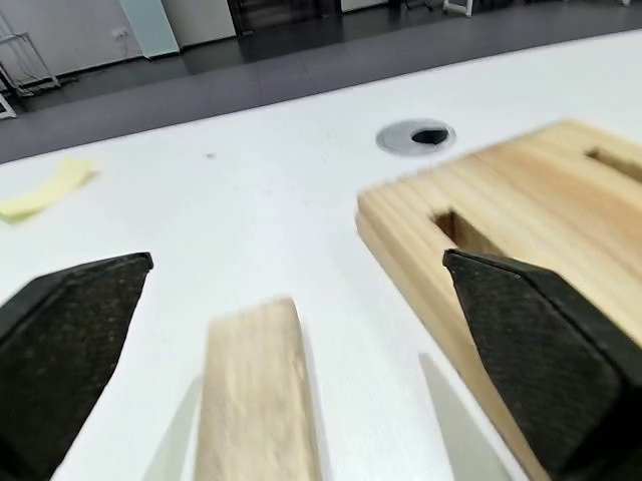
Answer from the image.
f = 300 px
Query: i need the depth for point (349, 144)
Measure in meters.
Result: 0.303 meters
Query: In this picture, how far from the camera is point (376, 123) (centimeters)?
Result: 32.6 centimeters
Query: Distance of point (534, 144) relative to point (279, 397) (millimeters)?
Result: 208 millimeters
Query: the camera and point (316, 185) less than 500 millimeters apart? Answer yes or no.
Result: yes
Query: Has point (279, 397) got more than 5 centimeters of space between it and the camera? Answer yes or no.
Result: yes
